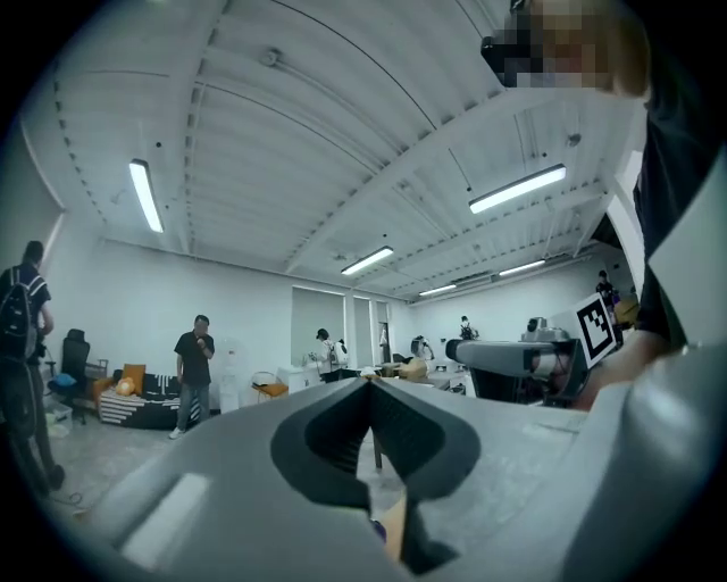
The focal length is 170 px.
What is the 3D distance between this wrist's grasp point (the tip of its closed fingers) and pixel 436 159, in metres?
1.984

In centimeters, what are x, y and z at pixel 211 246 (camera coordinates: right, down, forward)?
(-272.6, -84.1, 237.4)

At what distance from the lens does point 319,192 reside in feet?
5.713

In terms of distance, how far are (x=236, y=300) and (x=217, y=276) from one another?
571mm

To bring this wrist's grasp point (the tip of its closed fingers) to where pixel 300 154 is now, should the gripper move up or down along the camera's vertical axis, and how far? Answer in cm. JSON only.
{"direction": "up", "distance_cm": 133.2}

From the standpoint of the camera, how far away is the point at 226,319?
2509 millimetres

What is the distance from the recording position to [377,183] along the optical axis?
152.5 cm

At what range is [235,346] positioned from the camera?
7.946 feet

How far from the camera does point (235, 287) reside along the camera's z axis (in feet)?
8.990

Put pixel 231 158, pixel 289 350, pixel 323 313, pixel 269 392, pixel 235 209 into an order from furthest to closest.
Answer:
1. pixel 323 313
2. pixel 289 350
3. pixel 269 392
4. pixel 235 209
5. pixel 231 158

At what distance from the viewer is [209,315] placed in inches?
91.06

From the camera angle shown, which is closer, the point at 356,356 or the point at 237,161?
the point at 237,161

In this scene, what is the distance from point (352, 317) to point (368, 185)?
136.05 inches

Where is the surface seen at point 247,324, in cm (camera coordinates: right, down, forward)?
(-217.4, 57.0, 274.9)

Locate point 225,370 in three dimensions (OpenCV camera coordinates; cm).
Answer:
(-220.8, 120.7, 211.8)

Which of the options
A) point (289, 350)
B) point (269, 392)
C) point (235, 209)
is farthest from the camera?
point (289, 350)

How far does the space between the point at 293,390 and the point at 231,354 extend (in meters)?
1.212

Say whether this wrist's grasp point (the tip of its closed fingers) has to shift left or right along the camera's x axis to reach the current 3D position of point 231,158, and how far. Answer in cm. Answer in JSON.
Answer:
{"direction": "left", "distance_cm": 128.4}

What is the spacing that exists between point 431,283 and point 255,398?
5.047 meters

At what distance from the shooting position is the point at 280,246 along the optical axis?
272.6cm

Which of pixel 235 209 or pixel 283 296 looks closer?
pixel 235 209

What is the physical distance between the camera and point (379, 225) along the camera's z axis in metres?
2.417

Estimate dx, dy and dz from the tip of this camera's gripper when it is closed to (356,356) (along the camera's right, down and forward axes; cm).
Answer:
(-26.2, 160.7, 424.1)

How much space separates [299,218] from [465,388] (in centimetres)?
407.4

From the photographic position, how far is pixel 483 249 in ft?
10.365

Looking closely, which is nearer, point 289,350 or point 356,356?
point 289,350

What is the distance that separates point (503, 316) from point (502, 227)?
3259mm
